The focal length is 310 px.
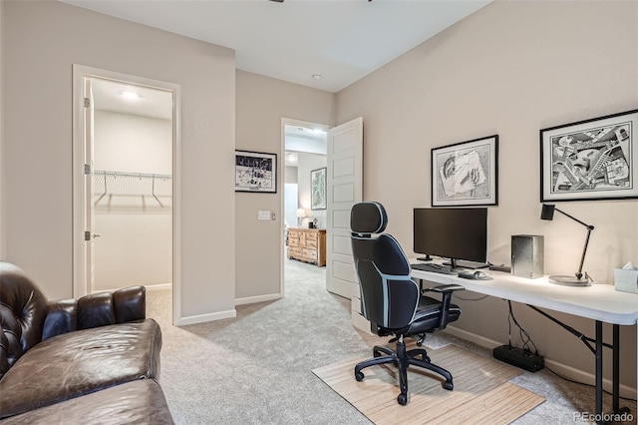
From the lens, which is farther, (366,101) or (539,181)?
(366,101)

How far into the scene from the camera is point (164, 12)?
2.85 metres

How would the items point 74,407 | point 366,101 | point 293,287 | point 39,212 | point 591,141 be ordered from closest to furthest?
point 74,407, point 591,141, point 39,212, point 366,101, point 293,287

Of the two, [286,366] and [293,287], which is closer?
[286,366]

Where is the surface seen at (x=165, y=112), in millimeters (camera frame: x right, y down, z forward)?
(-2277, -1491, 4605)

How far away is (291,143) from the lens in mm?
6715

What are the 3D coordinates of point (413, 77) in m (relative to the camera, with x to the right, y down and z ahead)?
(1.04, -1.49, 3.42)

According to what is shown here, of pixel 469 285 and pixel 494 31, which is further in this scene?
pixel 494 31

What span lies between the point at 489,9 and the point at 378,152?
175 cm

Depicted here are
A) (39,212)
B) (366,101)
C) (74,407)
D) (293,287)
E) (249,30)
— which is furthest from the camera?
(293,287)

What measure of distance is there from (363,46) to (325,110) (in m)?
1.36

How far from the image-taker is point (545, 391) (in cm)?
203

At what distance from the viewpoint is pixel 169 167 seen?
4922mm

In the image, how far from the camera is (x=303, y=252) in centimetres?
740

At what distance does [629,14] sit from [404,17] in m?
1.59

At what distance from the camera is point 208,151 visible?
3365 millimetres

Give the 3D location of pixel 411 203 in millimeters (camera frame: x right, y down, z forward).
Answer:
(1032, -106, 3465)

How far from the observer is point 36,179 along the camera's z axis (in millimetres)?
2604

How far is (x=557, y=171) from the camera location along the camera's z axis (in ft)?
7.43

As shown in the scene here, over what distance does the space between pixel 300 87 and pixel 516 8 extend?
8.87ft

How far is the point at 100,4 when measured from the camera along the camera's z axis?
2.75 metres

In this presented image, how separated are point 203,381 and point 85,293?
1.56 meters

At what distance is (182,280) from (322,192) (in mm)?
4863
